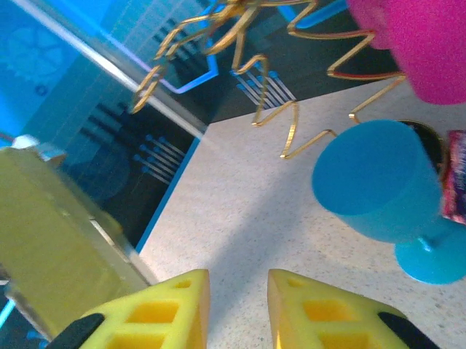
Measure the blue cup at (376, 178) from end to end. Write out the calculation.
Actual size ~ 9.2 cm
Edges: (376, 121), (376, 239)
Size in pixels = 239 - 121 = 118 px
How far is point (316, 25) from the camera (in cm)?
44.2
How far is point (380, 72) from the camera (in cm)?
46.7
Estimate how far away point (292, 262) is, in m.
0.417
